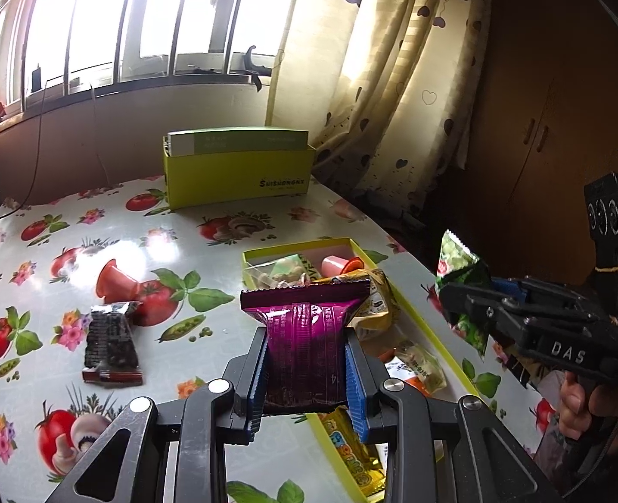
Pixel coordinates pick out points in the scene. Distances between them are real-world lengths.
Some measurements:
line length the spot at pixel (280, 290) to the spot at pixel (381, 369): 6.1 cm
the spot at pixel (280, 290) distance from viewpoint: 12.6 cm
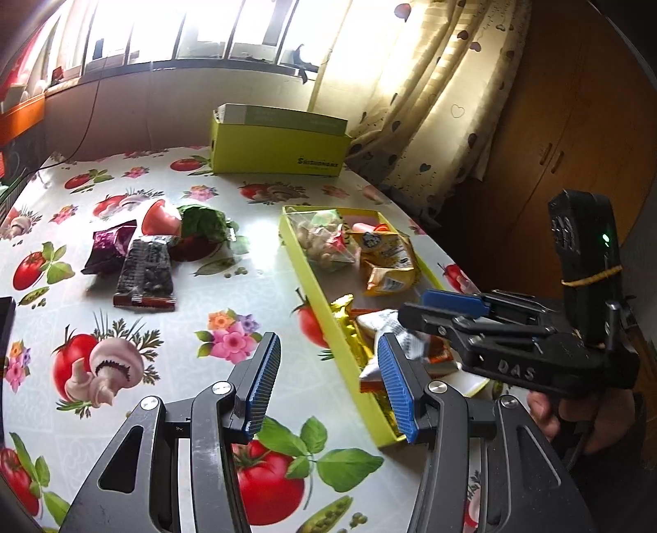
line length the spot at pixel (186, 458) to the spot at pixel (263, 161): 46.0 cm
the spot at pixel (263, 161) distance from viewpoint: 42.8 cm
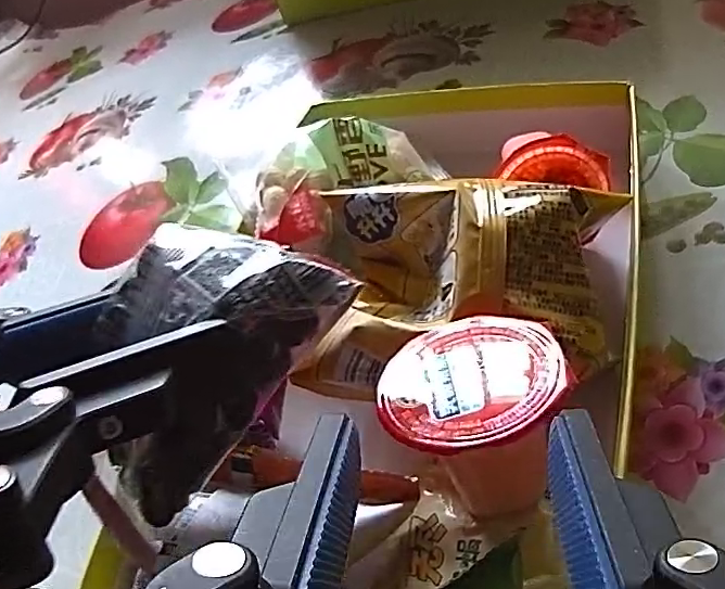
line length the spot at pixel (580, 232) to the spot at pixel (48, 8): 85.3 cm
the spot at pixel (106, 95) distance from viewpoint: 50.8 cm
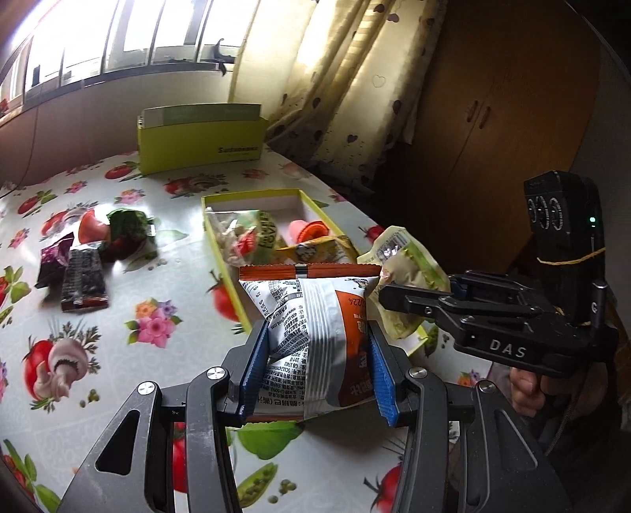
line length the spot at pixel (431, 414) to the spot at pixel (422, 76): 108.7 cm
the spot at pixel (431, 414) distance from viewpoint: 5.6 cm
